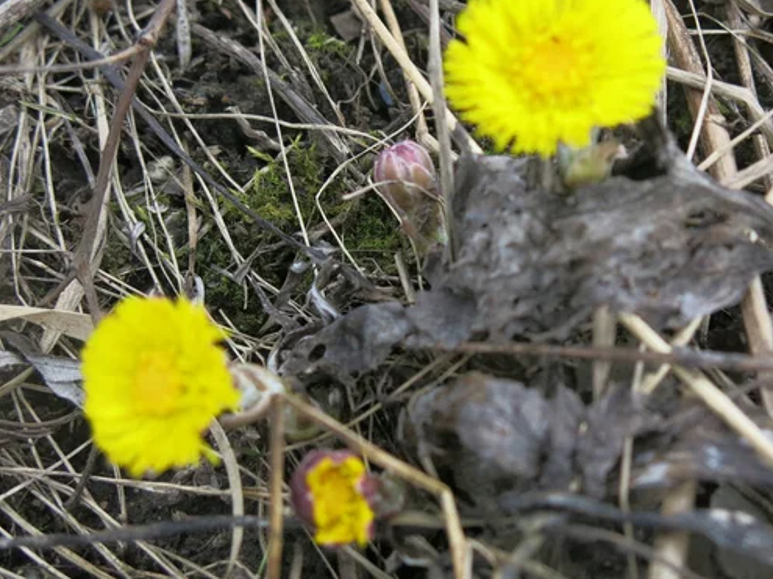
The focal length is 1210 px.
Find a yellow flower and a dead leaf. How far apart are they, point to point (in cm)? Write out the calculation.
Yellow flower: pixel (555, 56), depth ≈ 15.9 cm
Dead leaf: pixel (522, 436), depth ≈ 15.4 cm
Offset in the image plane ≈ 4.9 cm
Depth offset = 15.9 - 15.4 = 0.5 cm
Distance = √(offset in the image plane² + depth offset²) = √(4.9² + 0.5²) = 4.9 cm
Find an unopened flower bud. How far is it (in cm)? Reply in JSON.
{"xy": [411, 191], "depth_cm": 18.5}
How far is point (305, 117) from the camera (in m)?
0.208
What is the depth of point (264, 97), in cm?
21.4
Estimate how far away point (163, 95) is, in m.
0.214
